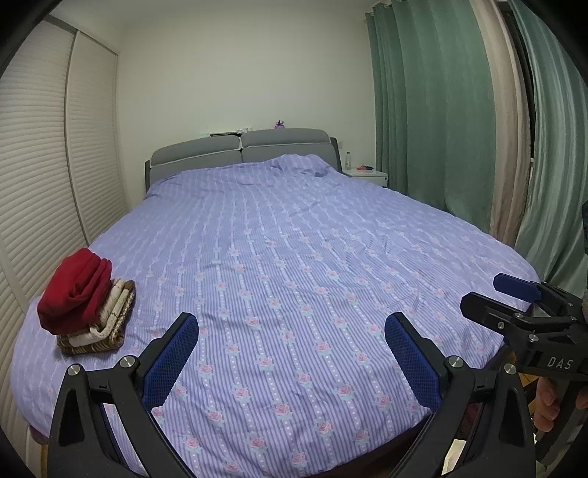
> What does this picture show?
A bedroom with a large bed under a striped floral cover, folded fabrics on its left edge, green curtains on the right, and black gripper parts in the foreground.
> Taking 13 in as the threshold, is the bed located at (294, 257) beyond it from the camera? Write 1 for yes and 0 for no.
1
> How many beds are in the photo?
One bed
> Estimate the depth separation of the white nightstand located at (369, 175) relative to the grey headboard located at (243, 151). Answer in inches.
~12.7 in
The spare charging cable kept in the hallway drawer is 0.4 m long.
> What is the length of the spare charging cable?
The spare charging cable is 0.4 m long.
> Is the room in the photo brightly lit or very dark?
The room is brightly lit.
